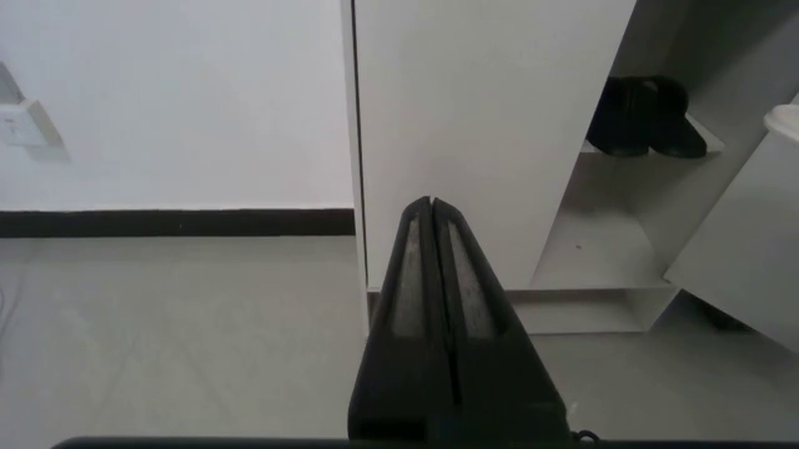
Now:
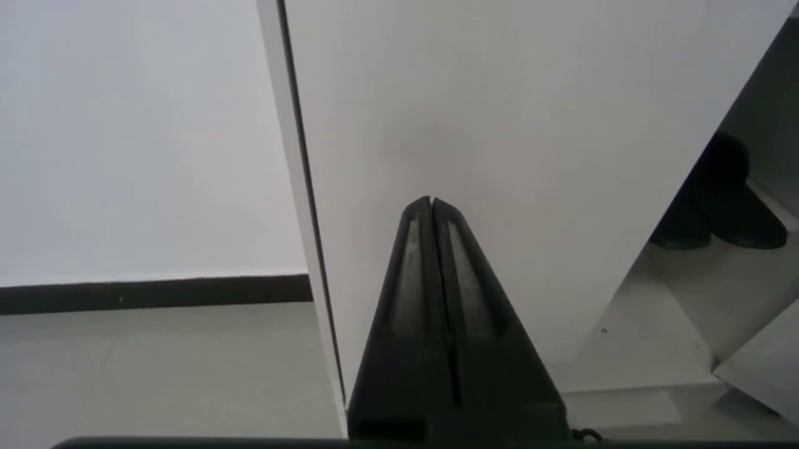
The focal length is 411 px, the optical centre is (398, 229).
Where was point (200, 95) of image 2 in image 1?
[267, 47]
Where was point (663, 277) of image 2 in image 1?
[631, 211]
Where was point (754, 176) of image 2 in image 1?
[692, 111]
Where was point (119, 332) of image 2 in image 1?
[181, 252]
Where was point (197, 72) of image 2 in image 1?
[267, 29]
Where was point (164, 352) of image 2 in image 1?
[219, 267]
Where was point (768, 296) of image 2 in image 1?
[700, 206]
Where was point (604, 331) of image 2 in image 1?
[579, 246]
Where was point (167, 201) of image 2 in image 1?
[231, 137]
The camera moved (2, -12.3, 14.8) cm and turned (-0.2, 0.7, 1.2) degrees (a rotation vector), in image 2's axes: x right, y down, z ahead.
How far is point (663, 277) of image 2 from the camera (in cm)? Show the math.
In image 1: (631, 211)
Lens distortion: small
With the camera's turn undone = (631, 211) rotated by (0.2, -0.7, -1.2) degrees = (624, 205)
Shift in y = 205 - 277 = -72 px
Pixels from centre = 205 - 229 = -24 px
Depth = (focal length * move down - pixels from centre * move ahead) / shift = (411 * (-12.3) - (-24) * 14.8) / (-72) = (-5055.3 - (-355.2)) / (-72) = -4700.1 / (-72) = 65.3 cm
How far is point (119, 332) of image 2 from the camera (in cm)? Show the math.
In image 1: (181, 252)
Lens distortion: small
With the camera's turn undone = (181, 252) rotated by (0.2, -0.7, -1.2) degrees = (175, 255)
Shift in y = 255 - 332 = -77 px
Pixels from centre = 255 - 229 = 26 px
Depth = (focal length * move down - pixels from centre * move ahead) / shift = (411 * (-12.3) - 26 * 14.8) / (-77) = (-5055.3 - 384.8) / (-77) = -5440.1 / (-77) = 70.7 cm
